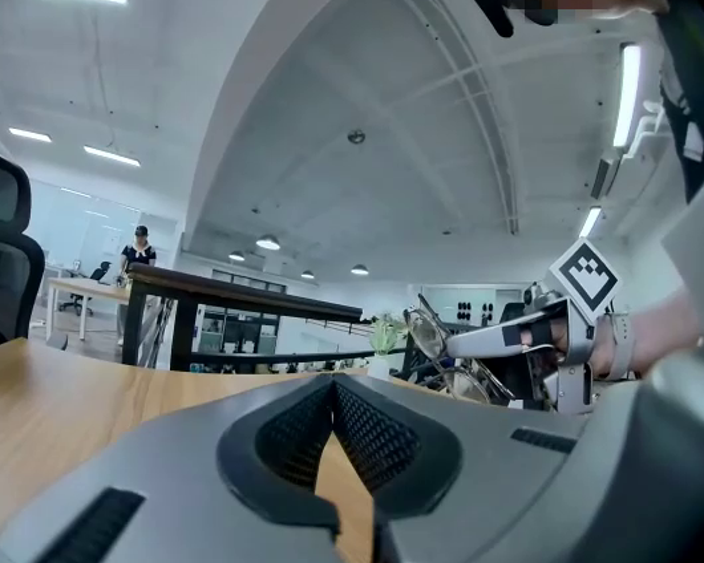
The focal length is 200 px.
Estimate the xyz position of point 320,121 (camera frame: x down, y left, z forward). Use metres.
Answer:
(-2.318, 0.397, 2.391)

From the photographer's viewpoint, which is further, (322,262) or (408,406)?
(322,262)

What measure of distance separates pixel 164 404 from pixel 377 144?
3.581 m

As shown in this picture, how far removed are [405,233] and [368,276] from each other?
1765 millimetres

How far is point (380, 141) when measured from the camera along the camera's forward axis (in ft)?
8.944

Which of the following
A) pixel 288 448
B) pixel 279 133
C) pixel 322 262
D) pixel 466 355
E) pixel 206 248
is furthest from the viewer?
pixel 322 262

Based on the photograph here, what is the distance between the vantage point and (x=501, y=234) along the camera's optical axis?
16.077 feet

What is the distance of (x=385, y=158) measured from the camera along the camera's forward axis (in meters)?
3.087

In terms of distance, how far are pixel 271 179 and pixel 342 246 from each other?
3368 mm

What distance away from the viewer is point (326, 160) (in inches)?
124.22

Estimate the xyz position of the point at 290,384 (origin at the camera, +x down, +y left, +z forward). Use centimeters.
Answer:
(5.3, 3.1, 9.4)

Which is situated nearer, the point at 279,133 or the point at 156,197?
the point at 279,133

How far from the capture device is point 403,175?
3.483 m

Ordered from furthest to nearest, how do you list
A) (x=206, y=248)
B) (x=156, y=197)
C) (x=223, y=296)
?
(x=206, y=248) > (x=156, y=197) > (x=223, y=296)

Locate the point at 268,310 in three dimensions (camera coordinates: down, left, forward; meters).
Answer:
(0.104, 0.292, 0.670)

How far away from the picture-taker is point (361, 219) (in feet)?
16.858

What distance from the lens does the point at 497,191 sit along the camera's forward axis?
3.500 m

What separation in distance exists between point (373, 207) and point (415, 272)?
93.86 inches

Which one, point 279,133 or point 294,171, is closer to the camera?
point 279,133

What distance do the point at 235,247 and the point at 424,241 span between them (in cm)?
582.6

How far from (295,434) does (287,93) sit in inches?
126.39

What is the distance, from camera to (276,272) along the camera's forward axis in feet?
22.244

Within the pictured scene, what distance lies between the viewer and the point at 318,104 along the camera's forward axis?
2.106m
